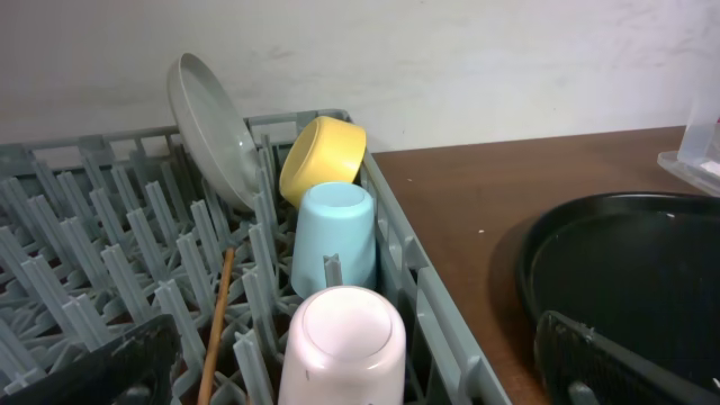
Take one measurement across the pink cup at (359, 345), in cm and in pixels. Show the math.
True span ≈ 5.7 cm
Edge pixels: (287, 345), (405, 345)
Apparent span = 405 − 287 = 118 px
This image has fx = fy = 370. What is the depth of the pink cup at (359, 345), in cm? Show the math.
Depth = focal length × true span ÷ apparent span = 370 × 5.7 ÷ 118 = 17.9 cm
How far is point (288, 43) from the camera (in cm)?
53.3
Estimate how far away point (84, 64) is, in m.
0.52
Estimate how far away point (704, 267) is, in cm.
34.4
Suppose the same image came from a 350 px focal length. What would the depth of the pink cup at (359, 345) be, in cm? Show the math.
Depth = focal length × true span ÷ apparent span = 350 × 5.7 ÷ 118 = 16.9 cm
